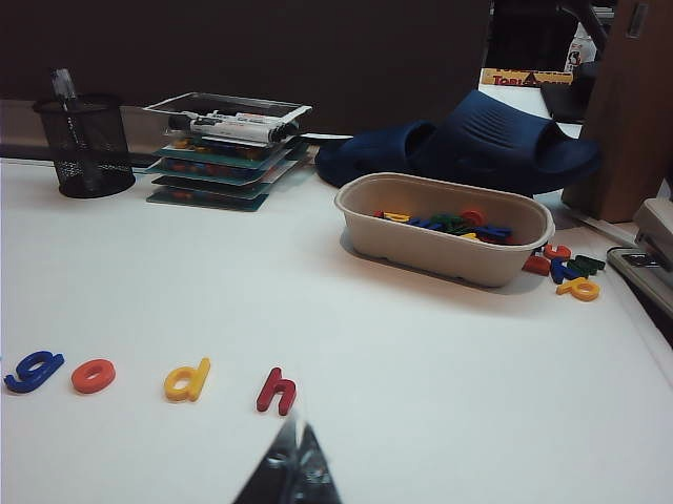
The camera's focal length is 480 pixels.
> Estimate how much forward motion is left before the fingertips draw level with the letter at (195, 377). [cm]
15.3 cm
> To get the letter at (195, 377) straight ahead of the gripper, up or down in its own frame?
Down
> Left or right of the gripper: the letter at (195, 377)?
Left
